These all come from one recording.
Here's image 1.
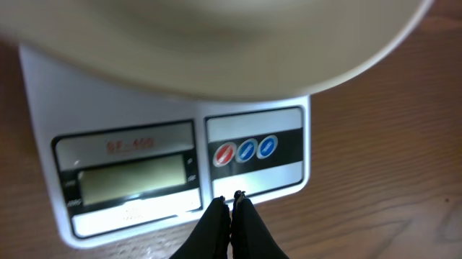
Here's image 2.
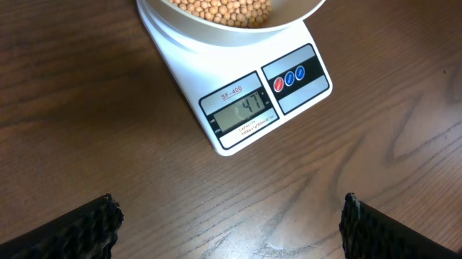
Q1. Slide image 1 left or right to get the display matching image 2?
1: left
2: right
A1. 2

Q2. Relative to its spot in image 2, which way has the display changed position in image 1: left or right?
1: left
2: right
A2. 1

